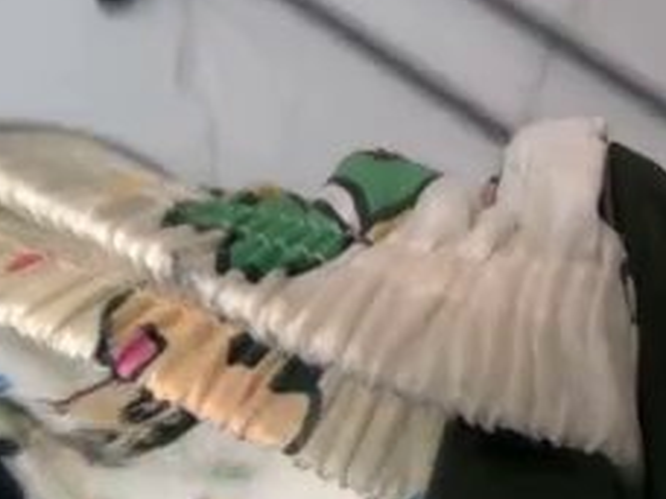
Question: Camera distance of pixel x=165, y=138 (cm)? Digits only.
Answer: 107.0

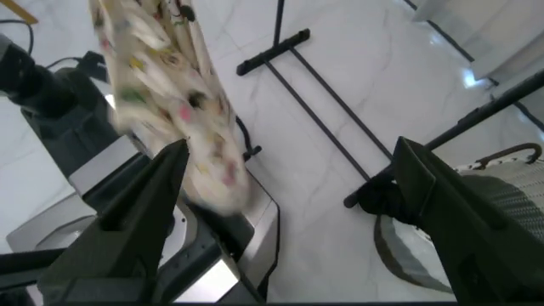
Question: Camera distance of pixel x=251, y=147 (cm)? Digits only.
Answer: 107.3

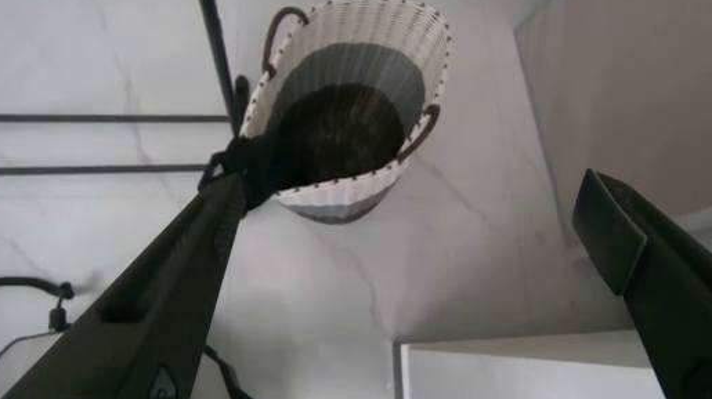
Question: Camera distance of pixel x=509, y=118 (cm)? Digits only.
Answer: 141.7

